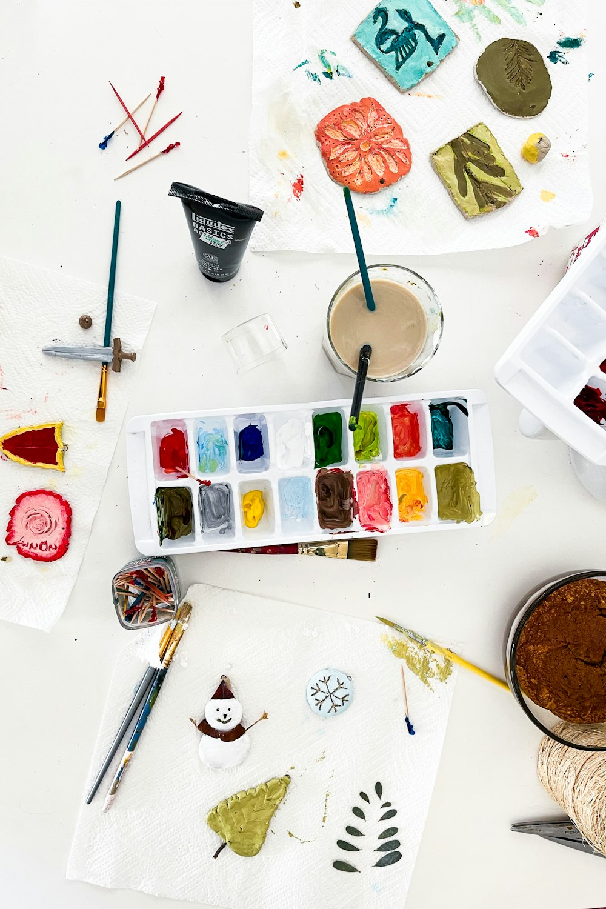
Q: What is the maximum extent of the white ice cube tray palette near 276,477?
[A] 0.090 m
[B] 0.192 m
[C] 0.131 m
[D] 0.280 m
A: D
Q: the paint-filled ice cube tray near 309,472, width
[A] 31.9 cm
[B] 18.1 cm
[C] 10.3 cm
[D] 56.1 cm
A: C
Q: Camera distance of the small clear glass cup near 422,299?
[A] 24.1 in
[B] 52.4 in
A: A
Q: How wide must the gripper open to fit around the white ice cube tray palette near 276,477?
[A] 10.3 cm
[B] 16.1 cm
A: A
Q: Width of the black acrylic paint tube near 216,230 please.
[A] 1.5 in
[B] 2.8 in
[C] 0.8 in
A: B
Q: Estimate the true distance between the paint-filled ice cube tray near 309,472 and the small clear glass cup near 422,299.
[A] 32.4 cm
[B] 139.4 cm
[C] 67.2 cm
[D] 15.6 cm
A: D
